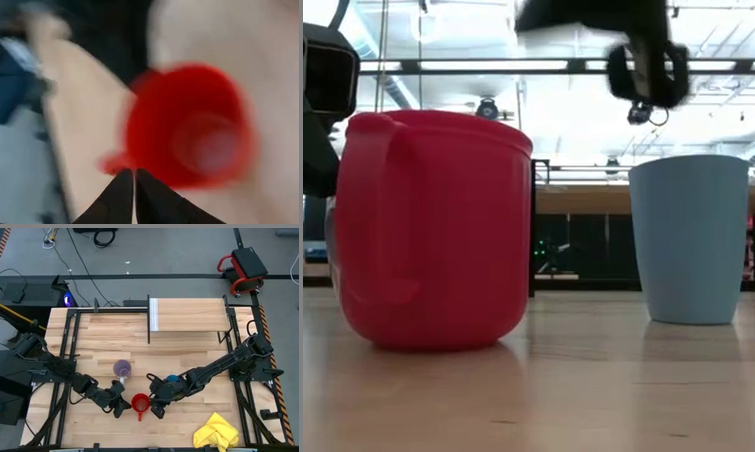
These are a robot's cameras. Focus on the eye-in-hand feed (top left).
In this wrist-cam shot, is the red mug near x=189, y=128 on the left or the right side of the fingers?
right
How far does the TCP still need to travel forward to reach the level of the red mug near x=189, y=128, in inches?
4.8
